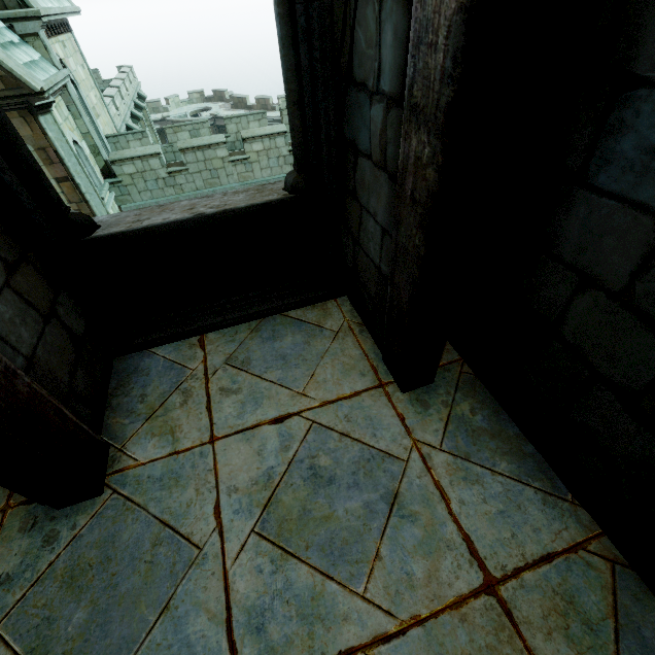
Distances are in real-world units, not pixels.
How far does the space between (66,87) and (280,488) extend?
16.9m

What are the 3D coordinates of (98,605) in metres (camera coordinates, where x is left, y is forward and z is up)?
(1.11, 1.59, -1.35)

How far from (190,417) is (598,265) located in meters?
2.42

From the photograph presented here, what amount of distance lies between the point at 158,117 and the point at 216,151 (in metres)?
38.1

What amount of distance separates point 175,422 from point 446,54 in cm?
241

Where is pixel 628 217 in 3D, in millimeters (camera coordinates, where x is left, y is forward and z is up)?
(-1081, 1186, 392)

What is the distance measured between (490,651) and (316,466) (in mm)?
1106

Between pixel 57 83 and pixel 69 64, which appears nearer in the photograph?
pixel 57 83

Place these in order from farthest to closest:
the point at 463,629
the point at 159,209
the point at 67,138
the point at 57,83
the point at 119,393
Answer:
1. the point at 67,138
2. the point at 57,83
3. the point at 159,209
4. the point at 119,393
5. the point at 463,629

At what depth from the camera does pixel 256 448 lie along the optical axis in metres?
2.09

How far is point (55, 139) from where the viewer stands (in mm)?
10894

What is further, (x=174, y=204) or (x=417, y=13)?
(x=174, y=204)

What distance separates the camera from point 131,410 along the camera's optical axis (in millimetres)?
2348

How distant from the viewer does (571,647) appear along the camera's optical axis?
139cm

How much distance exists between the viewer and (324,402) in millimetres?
2294

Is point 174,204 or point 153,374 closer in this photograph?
point 153,374

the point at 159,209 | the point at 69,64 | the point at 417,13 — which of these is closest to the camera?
the point at 417,13

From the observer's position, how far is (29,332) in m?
1.83

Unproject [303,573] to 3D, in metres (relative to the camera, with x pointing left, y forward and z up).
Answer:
(0.12, 1.63, -1.22)

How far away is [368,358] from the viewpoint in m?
2.54

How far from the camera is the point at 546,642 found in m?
1.40

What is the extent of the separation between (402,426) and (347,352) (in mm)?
718

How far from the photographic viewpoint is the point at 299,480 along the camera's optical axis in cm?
194
